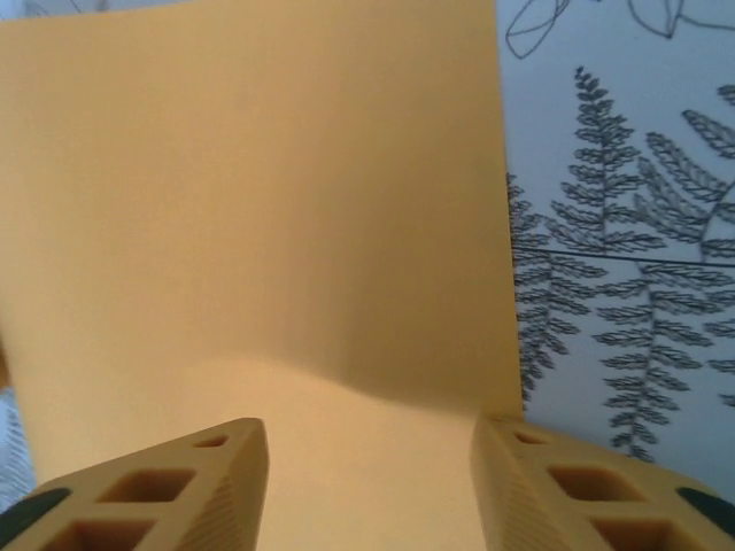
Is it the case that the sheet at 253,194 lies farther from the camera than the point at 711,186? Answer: yes
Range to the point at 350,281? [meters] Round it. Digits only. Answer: 0.10
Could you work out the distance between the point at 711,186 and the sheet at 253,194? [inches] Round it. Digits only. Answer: 3
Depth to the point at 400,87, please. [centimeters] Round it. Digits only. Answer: 8
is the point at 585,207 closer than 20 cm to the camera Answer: yes
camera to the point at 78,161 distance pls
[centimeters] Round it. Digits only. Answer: 13
